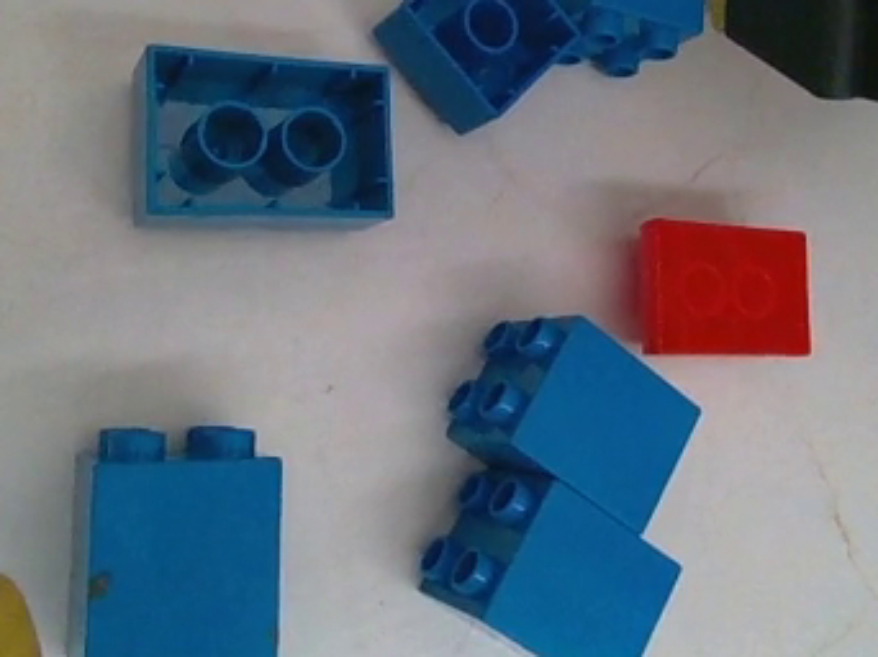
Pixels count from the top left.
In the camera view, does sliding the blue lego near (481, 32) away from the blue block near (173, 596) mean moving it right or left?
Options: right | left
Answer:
right
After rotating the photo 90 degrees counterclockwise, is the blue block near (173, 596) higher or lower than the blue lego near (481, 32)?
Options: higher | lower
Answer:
lower
